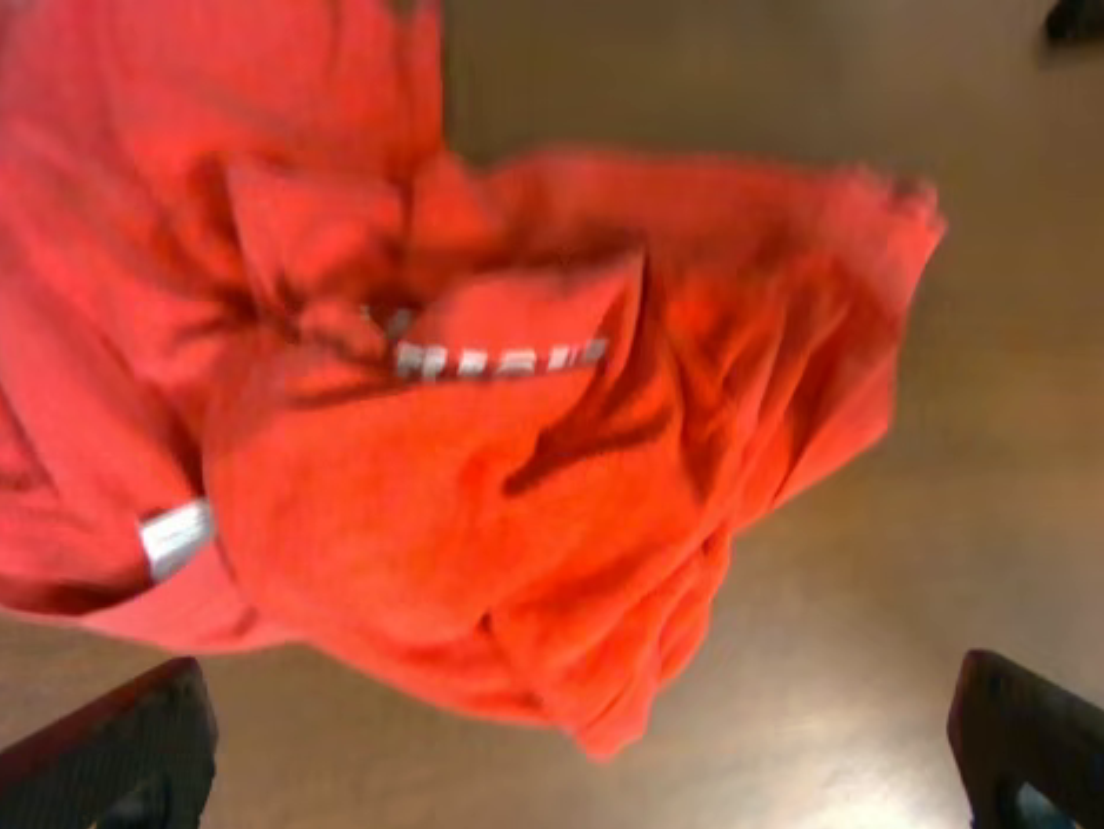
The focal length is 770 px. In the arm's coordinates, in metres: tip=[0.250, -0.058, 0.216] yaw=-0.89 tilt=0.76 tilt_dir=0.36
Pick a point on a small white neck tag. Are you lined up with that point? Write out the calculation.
Small white neck tag: pixel (175, 533)
Where the gripper would land, going straight down: (422, 649)
Error right in the picture ~ -0.094 m
Error up in the picture ~ 0.041 m
Picture right, in the arm's axes = (cos(yaw), sin(yaw)) = (cos(-0.89), sin(-0.89)) = (0.629, -0.777)
Picture up, in the arm's axes = (-sin(yaw), cos(yaw)) = (0.777, 0.629)
Move = error right * picture right + error up * picture up = -0.094 * (0.629, -0.777) + 0.041 * (0.777, 0.629) = (-0.027, 0.099) m
New position = tip + move = (0.250, -0.058) + (-0.027, 0.099) = (0.223, 0.041) m
Length of the move = sqrt((-0.027)**2 + 0.099**2) = 0.103 m
Lined up (within 0.02 m)? 0.103 >= 0.02, so no
